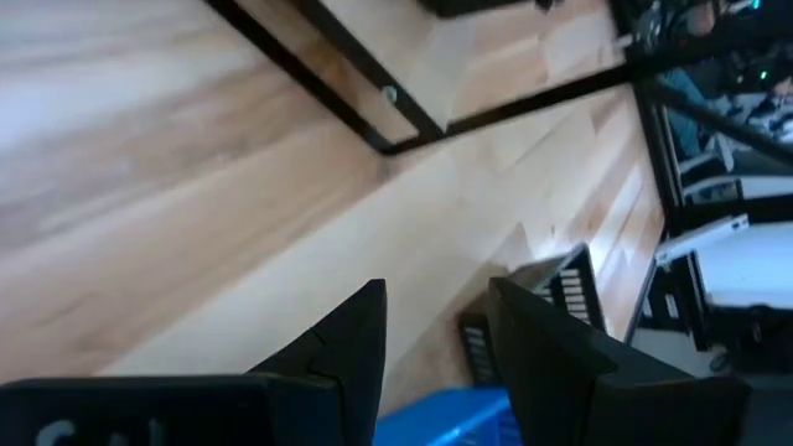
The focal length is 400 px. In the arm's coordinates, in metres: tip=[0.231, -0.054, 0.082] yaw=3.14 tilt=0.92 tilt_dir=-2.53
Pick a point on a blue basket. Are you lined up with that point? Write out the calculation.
Blue basket: at (461, 416)
Where the gripper would land if lowered vertically: (266, 290)
Offset right in the picture ≈ 0.070 m
Offset up in the picture ≈ -0.057 m
Picture right, in the arm's axes = (cos(yaw), sin(yaw)) = (cos(3.14), sin(3.14)) = (-1.000, 0.002)
Picture up, in the arm's axes = (-sin(yaw), cos(yaw)) = (-0.002, -1.000)
Move = offset right × picture right + offset up × picture up = 0.070 × (-1.000, 0.002) + (-0.057) × (-0.002, -1.000) = (-0.070, 0.057) m
Goal = tip + move = (0.231, -0.054) + (-0.070, 0.057) = (0.161, 0.003) m
Distance to move = √((-0.070)² + 0.057²) = 0.090 m
Lined up (within 0.02 m)? 0.090 ≥ 0.02, so no
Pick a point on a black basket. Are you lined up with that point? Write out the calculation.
Black basket: at (565, 295)
Where the gripper would land if lowered vertically: (266, 290)
Offset right in the picture ≈ 0.222 m
Offset up in the picture ≈ -0.009 m
Picture right, in the arm's axes = (cos(yaw), sin(yaw)) = (cos(3.14), sin(3.14)) = (-1.000, 0.002)
Picture up, in the arm's axes = (-sin(yaw), cos(yaw)) = (-0.002, -1.000)
Move = offset right × picture right + offset up × picture up = 0.222 × (-1.000, 0.002) + (-0.009) × (-0.002, -1.000) = (-0.222, 0.009) m
Goal = tip + move = (0.231, -0.054) + (-0.222, 0.009) = (0.009, -0.045) m
Distance to move = √((-0.222)² + 0.009²) = 0.222 m
Lined up (within 0.02 m)? 0.222 ≥ 0.02, so no
